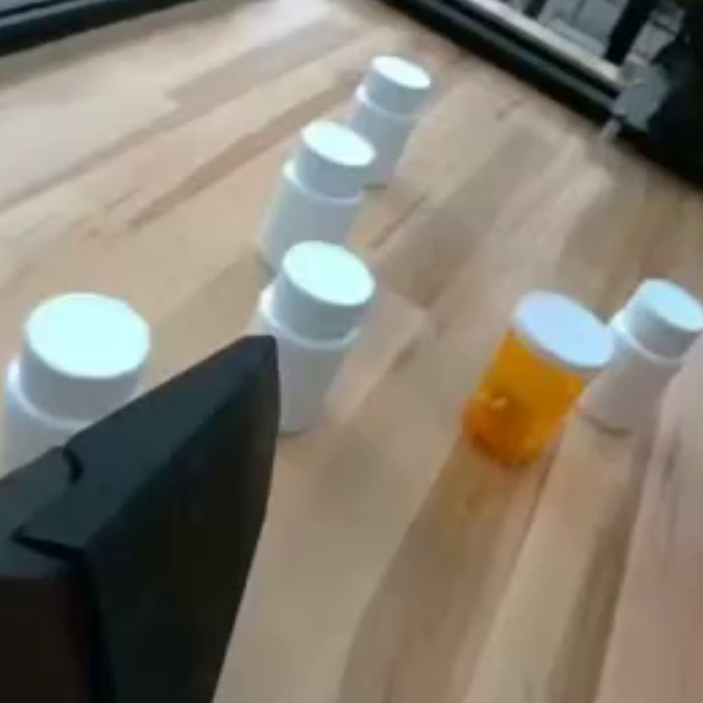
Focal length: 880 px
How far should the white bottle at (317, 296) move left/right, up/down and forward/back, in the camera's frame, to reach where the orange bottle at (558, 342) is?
3.7 inches to the right / 0.9 inches down / 1.8 inches forward
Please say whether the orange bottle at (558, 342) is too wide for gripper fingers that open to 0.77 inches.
yes
